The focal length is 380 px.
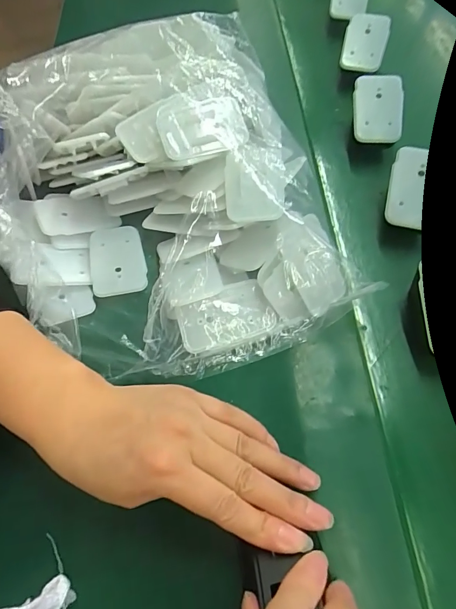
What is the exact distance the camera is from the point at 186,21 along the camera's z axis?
0.34 metres

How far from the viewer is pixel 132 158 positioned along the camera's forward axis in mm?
315

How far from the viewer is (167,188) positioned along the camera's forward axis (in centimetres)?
32.7

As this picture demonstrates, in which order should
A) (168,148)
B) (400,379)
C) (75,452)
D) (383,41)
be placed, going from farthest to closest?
(383,41) → (168,148) → (400,379) → (75,452)

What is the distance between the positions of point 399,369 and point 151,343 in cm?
17.4

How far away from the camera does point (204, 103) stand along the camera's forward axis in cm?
30.7

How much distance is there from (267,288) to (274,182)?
0.258 feet

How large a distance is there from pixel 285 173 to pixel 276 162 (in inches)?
0.46

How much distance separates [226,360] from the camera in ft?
0.89

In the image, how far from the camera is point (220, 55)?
0.33 metres

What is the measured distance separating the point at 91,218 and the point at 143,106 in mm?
104

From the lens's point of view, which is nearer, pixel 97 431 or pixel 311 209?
pixel 97 431

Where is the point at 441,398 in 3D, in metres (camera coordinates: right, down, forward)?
(0.149, 0.066, 0.269)

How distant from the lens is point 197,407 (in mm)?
231

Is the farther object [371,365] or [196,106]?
[196,106]

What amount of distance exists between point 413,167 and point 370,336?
0.14 m

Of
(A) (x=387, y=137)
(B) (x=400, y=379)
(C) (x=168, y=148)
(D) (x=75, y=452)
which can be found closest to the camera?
(D) (x=75, y=452)

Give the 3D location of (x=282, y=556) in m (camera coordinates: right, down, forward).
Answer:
(0.029, 0.131, 0.201)

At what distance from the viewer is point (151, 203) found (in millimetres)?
344

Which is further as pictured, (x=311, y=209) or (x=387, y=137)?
(x=387, y=137)

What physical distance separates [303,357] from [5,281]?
0.771 feet

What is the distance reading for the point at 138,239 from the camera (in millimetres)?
334

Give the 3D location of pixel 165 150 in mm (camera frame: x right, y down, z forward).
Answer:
(-47, -117, 293)
